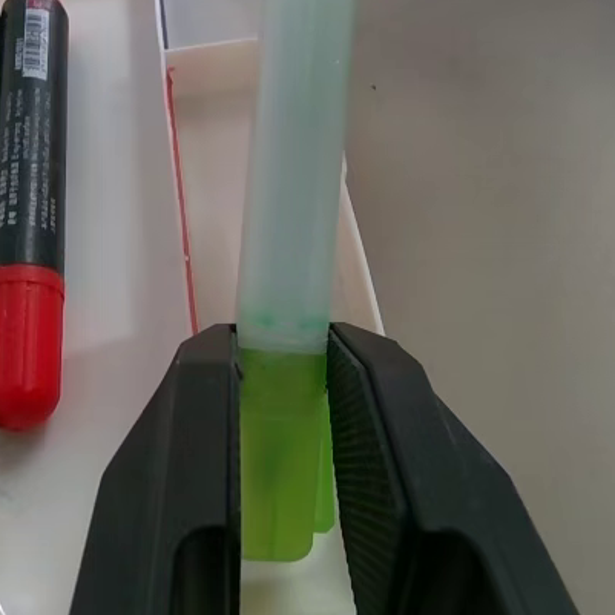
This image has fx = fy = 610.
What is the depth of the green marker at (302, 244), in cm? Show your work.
Actual size ≈ 1.5 cm
Endpoints: (243, 242), (335, 246)
Apparent size = sqrt((335 - 243)^2 + (246 - 242)^2) = 92 px
Distance = focal length * actual size / apparent size = 610 * 1.5 / 92 = 9.9 cm
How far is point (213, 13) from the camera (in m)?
0.191
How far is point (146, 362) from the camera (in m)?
0.140
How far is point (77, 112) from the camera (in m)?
0.169
